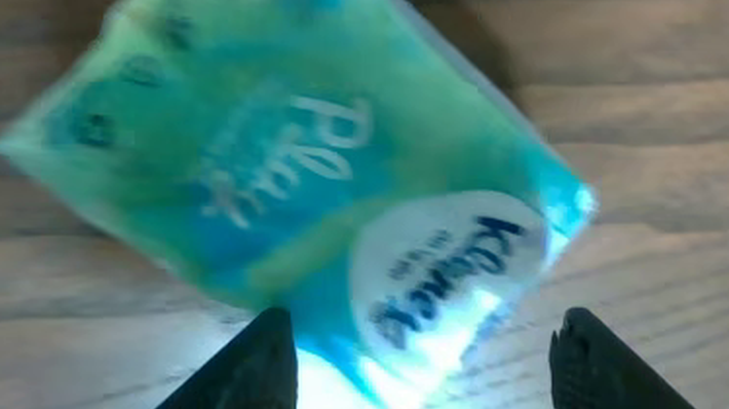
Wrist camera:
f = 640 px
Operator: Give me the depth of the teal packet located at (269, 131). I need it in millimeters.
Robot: roughly 87 millimeters
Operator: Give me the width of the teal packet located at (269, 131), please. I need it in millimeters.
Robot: roughly 68 millimeters
